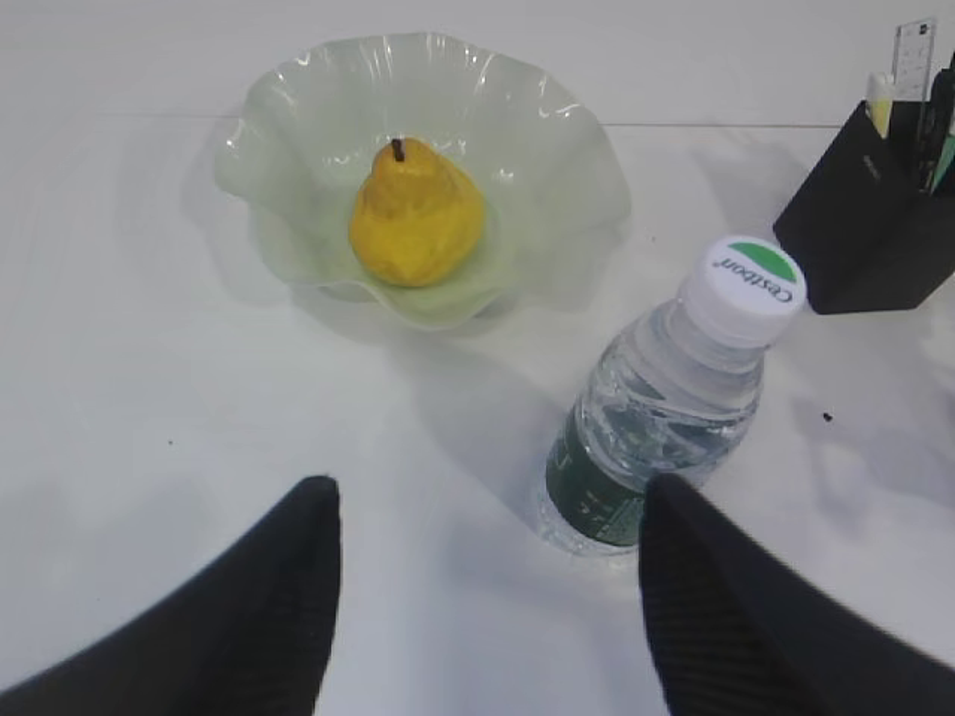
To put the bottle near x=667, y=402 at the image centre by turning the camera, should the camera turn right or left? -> Right.
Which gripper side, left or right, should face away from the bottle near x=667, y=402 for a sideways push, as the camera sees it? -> Left.
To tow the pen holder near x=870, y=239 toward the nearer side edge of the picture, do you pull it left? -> No.
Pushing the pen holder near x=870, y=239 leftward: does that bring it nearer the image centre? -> Yes.
